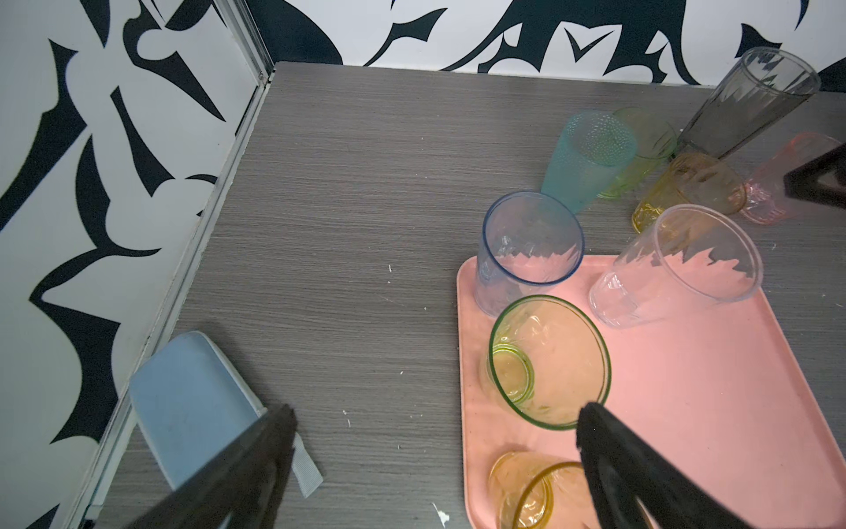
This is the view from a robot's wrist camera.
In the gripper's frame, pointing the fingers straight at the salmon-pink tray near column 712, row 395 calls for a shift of 31cm right and 19cm down.
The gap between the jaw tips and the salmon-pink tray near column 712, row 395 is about 40cm.
